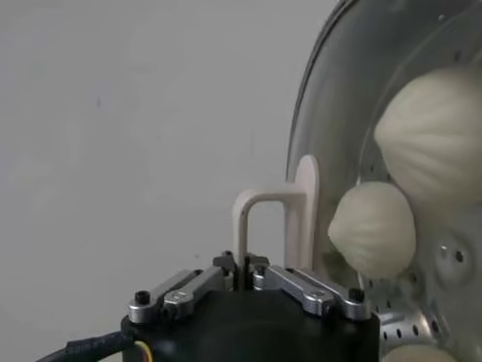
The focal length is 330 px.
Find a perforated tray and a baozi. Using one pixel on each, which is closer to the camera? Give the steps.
Perforated tray: pixel (455, 261), depth ≈ 20.6 cm
Baozi: pixel (452, 133), depth ≈ 15.8 cm
Depths: 15.8 < 20.6
Closer: baozi
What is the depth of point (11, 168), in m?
0.475
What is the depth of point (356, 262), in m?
0.254
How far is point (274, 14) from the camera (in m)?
0.457
